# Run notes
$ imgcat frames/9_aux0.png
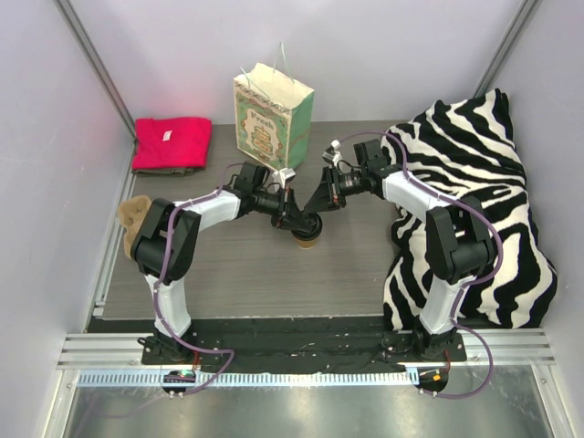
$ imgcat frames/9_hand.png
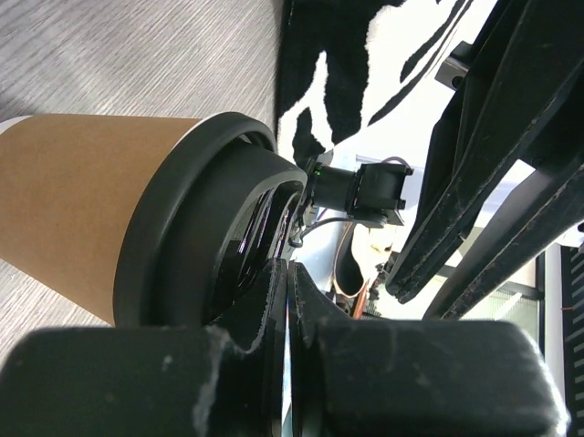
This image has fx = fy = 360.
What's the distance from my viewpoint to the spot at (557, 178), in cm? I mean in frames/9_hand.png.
~8.6 cm.
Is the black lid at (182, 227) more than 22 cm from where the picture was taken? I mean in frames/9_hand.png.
No.
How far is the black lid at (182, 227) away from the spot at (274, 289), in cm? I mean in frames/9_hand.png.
~3.2 cm.
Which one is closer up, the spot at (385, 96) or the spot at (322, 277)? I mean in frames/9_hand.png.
The spot at (385, 96).
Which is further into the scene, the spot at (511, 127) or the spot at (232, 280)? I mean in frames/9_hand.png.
The spot at (232, 280).
